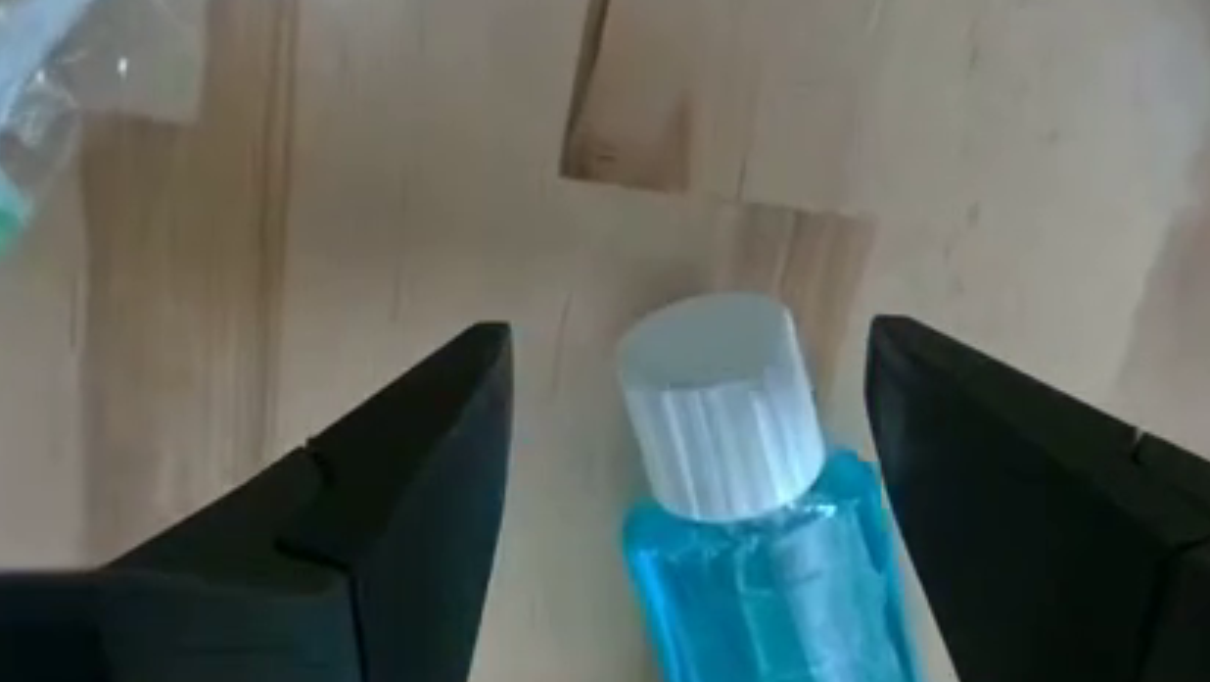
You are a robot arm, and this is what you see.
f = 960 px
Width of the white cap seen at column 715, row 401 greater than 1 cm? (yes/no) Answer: Yes
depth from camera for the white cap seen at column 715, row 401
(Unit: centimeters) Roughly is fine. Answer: Approximately 12 cm.
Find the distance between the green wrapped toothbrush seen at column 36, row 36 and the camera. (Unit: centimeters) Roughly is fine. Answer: Somewhere near 11 cm.
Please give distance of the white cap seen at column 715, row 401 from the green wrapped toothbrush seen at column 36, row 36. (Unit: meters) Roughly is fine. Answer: approx 0.09 m
